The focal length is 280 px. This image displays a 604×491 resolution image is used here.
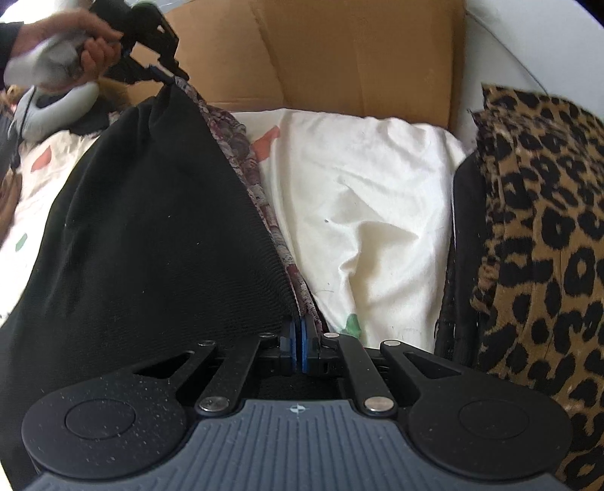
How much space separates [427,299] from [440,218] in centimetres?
6.5

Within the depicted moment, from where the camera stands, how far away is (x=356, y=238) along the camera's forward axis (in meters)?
0.180

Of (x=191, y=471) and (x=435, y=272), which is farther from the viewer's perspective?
(x=435, y=272)

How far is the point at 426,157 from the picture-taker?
0.743ft

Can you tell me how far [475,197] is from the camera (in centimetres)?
17.3

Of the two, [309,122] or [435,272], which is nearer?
[435,272]

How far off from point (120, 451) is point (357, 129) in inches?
12.16

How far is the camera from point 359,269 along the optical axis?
0.566 ft

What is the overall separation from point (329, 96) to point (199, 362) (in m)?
0.349

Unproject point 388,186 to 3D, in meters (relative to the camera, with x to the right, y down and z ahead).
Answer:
(0.073, -0.058, 0.219)

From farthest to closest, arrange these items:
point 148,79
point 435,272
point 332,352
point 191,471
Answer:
1. point 148,79
2. point 435,272
3. point 332,352
4. point 191,471

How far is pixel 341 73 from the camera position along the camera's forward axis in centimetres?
28.0

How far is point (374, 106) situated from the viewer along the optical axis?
0.300 metres

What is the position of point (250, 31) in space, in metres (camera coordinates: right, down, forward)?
(-0.067, -0.301, 0.279)

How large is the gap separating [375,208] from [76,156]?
592 mm

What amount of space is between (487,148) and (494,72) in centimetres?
14.6

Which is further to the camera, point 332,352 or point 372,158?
point 372,158

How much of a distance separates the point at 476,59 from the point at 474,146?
0.366 ft

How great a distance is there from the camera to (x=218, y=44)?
32.1 centimetres

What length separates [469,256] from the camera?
152 millimetres

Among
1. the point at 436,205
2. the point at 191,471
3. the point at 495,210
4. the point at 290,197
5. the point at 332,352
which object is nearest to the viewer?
the point at 191,471

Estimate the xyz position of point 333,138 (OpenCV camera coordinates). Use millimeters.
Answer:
(35, -125, 273)

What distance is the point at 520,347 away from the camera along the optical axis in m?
0.086
